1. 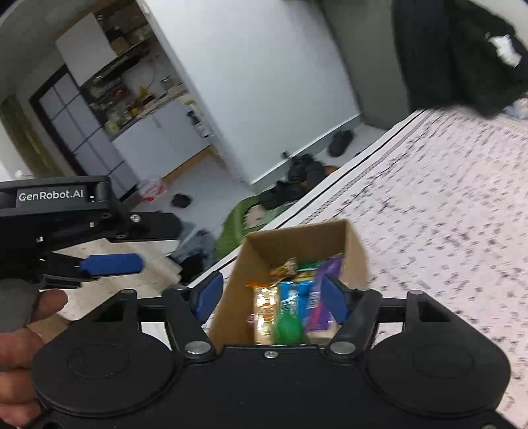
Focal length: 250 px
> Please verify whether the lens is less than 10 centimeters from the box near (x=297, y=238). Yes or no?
no
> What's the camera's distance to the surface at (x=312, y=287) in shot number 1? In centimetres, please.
28.7
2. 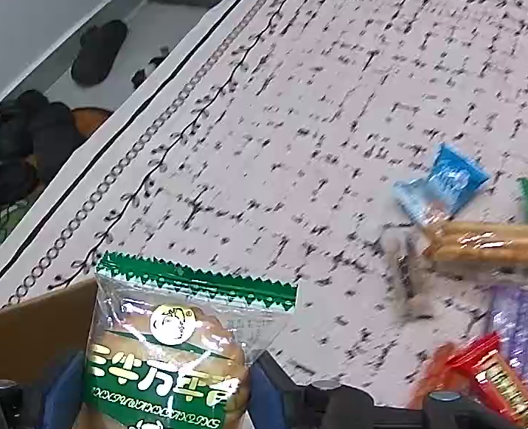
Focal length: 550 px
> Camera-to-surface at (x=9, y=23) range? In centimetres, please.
125.8
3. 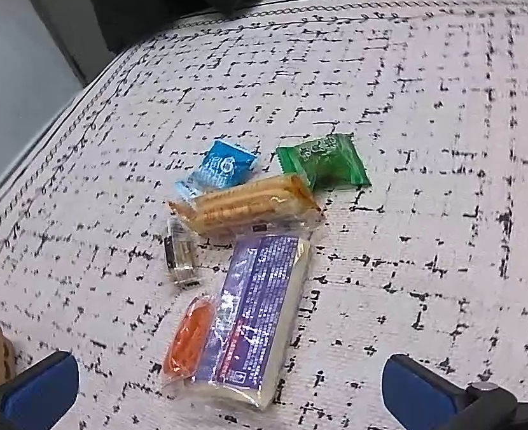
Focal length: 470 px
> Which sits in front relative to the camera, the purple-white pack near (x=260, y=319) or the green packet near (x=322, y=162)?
purple-white pack
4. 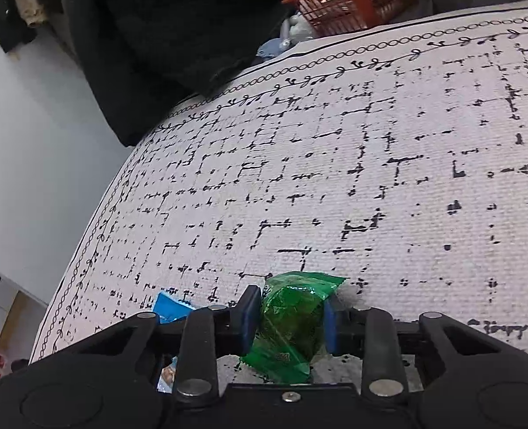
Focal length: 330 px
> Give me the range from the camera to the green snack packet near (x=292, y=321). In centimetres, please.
12.0
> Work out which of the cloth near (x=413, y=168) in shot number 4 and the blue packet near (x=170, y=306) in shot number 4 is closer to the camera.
cloth
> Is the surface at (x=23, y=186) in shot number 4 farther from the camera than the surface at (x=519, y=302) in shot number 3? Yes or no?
yes
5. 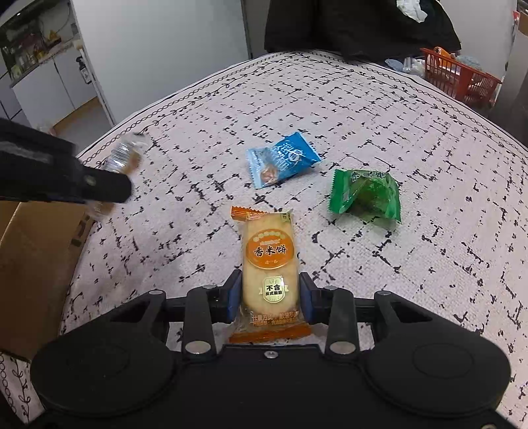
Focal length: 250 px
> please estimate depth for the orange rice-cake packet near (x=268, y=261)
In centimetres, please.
12.9
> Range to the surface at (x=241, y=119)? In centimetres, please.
29.5
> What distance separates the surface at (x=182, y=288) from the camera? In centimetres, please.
16.8
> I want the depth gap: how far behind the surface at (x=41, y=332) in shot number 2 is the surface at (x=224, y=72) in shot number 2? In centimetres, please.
21.2
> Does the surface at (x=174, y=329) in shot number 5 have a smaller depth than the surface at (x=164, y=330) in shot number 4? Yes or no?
no
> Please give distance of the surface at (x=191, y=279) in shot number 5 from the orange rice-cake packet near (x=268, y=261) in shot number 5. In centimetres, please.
7.5
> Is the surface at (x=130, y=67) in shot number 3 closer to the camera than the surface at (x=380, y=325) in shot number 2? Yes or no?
no
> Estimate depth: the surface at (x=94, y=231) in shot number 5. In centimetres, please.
22.0
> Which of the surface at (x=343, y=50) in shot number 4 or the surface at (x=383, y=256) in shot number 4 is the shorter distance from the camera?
surface at (x=383, y=256) in shot number 4
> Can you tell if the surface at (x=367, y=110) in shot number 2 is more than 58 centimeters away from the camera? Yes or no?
no
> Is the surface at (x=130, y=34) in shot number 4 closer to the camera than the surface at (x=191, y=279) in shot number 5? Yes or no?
no
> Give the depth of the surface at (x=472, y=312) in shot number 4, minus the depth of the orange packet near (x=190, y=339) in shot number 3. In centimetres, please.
-15.7
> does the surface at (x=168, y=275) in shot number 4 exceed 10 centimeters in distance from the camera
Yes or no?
yes
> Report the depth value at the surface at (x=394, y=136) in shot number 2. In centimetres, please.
42.8
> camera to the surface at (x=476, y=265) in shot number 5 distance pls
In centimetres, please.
13.8
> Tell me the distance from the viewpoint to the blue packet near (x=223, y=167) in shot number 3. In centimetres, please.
36.7
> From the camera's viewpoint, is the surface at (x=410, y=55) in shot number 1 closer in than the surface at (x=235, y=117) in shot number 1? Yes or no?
yes
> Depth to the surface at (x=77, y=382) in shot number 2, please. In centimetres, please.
11.8
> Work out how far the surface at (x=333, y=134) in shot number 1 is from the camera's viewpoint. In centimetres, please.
147.3
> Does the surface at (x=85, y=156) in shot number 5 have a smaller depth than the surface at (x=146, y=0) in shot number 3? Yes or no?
yes
